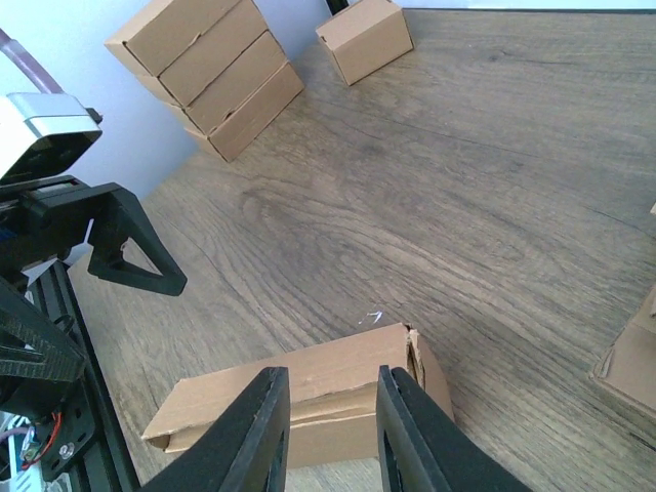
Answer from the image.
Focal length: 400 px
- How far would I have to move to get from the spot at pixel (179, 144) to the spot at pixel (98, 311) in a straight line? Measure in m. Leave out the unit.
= 0.343
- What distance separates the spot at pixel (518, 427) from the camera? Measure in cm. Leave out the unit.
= 26.6
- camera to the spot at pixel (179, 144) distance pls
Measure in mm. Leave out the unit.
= 746
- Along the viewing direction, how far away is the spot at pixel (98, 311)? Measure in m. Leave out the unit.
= 0.556
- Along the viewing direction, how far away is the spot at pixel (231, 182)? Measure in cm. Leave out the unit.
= 59.4
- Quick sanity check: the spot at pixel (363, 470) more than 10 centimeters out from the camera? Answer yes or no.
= yes
